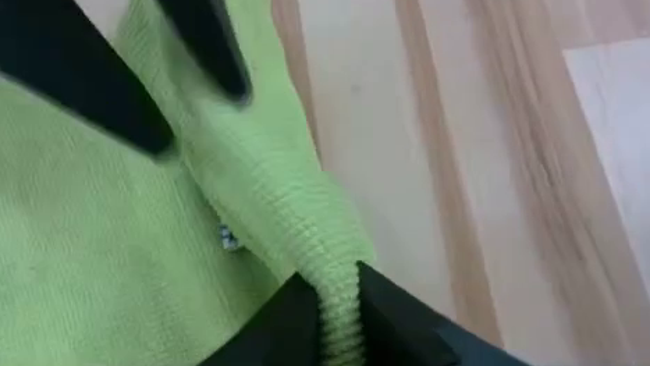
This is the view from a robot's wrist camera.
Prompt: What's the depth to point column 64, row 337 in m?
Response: Close to 0.126 m.

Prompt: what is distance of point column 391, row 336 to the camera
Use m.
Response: Looks like 0.071 m.

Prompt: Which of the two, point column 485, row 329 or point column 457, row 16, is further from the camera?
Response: Point column 457, row 16 sits farther back.

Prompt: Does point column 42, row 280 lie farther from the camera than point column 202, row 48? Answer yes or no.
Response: yes

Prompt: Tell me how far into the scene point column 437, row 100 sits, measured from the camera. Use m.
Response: I'd estimate 0.157 m.

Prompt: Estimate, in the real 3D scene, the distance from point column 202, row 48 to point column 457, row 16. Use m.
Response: I'd say 0.112 m.

